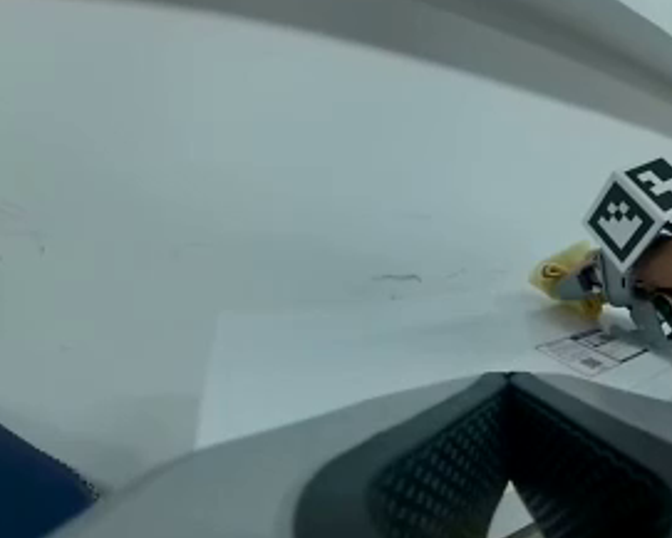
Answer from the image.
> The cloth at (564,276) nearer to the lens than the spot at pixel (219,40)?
yes
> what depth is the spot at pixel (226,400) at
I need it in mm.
272 mm or so.
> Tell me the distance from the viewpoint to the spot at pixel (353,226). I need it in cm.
It's 55.9 cm away.
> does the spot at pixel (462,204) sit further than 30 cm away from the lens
yes
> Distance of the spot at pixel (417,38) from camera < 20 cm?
no
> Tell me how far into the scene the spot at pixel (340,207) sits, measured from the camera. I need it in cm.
Roughly 55.1 cm.
